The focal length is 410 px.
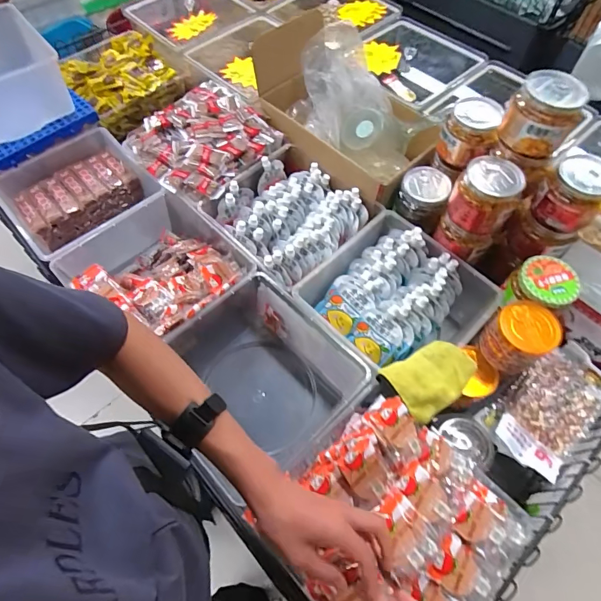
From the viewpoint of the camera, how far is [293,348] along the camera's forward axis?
0.842 meters

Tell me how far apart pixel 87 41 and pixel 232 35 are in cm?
40.3

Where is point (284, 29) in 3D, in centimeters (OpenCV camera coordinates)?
(-3.7, -63.5, 95.1)

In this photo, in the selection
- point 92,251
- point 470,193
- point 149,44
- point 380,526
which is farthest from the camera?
point 149,44

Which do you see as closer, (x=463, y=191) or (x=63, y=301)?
(x=63, y=301)

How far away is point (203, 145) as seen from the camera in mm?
868

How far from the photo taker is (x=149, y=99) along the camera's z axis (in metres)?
1.057

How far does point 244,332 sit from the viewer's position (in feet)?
2.755

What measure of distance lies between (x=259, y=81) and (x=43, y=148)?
0.545 meters

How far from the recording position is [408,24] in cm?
109.7

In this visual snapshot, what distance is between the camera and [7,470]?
0.848ft

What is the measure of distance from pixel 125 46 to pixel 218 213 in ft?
2.152

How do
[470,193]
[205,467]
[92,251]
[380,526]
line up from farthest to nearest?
[92,251]
[470,193]
[205,467]
[380,526]

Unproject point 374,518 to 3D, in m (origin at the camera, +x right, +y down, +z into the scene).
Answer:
(0.082, 0.242, 0.450)

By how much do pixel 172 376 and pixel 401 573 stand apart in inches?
14.71

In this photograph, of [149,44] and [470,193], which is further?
[149,44]

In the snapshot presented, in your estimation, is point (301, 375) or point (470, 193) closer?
point (470, 193)

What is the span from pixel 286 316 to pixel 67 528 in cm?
55.9

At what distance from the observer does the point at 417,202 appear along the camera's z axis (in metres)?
0.814

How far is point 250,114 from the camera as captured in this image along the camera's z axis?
920mm

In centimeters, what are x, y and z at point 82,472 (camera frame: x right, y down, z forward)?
(-18.5, 14.6, 34.3)

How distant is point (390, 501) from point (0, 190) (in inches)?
38.68

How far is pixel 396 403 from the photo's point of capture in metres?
0.618
